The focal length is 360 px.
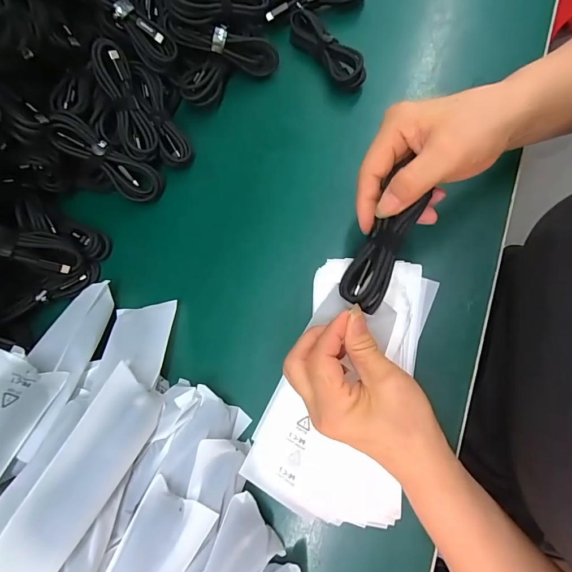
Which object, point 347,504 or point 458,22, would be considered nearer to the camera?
point 347,504

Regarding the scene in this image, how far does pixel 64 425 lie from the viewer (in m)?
0.284

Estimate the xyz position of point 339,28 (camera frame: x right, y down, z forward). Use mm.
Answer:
(60, -289, 406)

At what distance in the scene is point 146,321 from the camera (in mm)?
334

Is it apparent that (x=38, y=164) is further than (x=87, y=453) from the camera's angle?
Yes

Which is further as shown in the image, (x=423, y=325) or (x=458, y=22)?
(x=458, y=22)

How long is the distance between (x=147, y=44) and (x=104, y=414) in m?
0.347

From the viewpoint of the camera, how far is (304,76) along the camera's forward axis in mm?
398

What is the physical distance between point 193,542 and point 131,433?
0.298 ft

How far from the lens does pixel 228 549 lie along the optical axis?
26.8 centimetres

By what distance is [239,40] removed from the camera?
1.221 feet

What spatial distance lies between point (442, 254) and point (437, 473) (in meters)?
0.191

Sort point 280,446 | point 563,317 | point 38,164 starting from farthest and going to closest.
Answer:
1. point 38,164
2. point 280,446
3. point 563,317

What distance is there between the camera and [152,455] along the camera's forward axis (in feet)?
0.942

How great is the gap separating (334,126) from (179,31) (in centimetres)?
18.2

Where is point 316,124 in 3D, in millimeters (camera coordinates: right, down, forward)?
(34, -177, 398)

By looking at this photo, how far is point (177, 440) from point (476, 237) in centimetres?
31.6

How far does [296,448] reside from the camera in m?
0.293

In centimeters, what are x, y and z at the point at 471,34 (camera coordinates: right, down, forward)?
(19.5, -26.4, 37.9)

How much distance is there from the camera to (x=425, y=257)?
33.7 centimetres

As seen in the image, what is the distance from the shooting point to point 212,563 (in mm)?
263

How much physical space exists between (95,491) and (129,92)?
34.6 centimetres

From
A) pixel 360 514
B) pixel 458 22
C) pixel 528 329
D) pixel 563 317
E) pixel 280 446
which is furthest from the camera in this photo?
pixel 458 22
